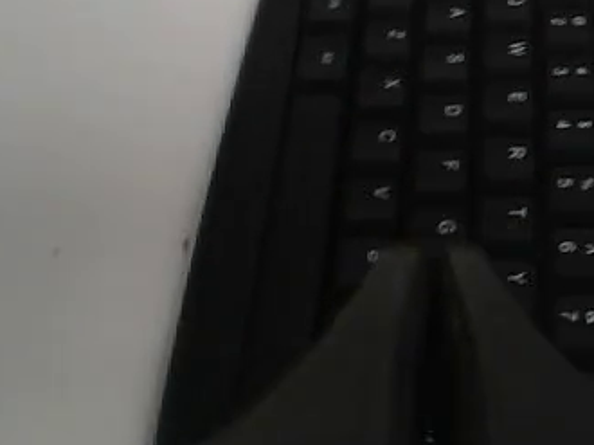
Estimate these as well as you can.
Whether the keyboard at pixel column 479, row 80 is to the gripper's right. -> yes
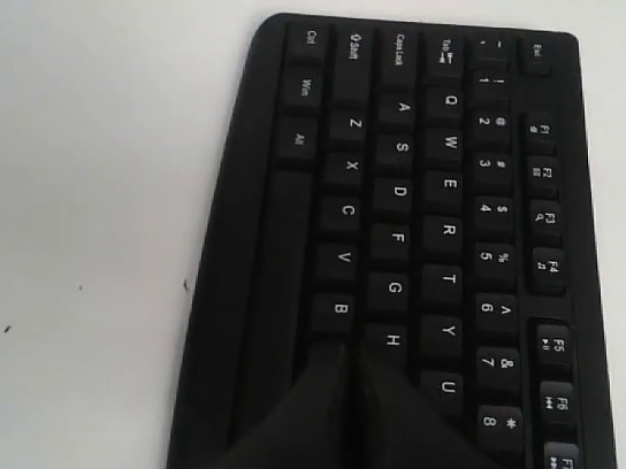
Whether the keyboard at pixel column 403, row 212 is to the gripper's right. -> yes
